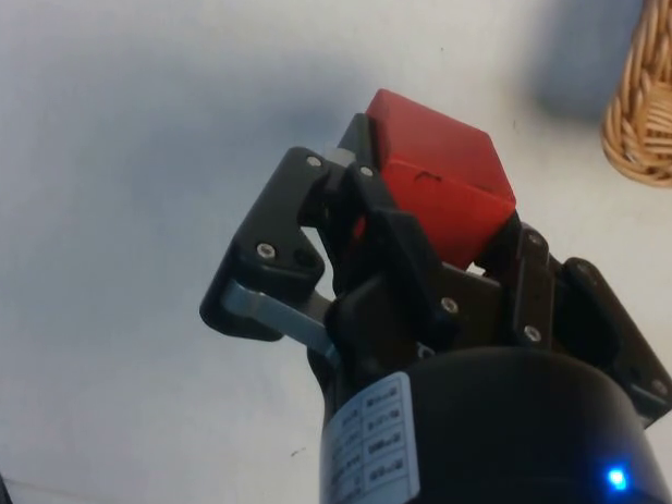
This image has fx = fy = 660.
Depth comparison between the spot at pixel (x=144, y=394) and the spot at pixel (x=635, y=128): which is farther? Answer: the spot at pixel (x=144, y=394)
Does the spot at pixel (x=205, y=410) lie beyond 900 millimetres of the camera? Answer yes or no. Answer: no
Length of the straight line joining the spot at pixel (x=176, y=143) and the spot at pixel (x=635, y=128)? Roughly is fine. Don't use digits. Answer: two hundred eighteen millimetres
